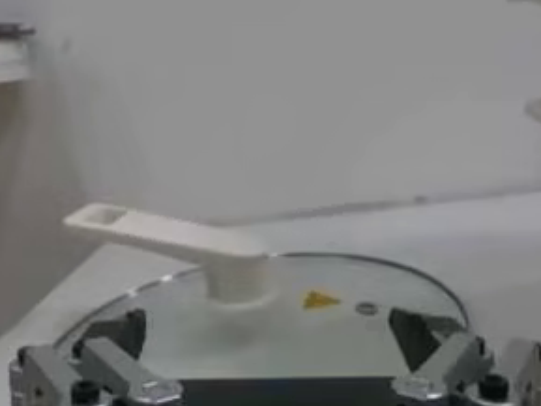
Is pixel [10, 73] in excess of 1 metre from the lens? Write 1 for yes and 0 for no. 0
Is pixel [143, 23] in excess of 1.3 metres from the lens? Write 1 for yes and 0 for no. 0
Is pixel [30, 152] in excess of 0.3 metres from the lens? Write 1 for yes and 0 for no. 1
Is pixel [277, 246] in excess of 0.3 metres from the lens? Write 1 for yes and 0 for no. 1
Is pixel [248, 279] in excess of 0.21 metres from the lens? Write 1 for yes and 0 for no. 1
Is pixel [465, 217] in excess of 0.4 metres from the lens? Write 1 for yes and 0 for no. 1
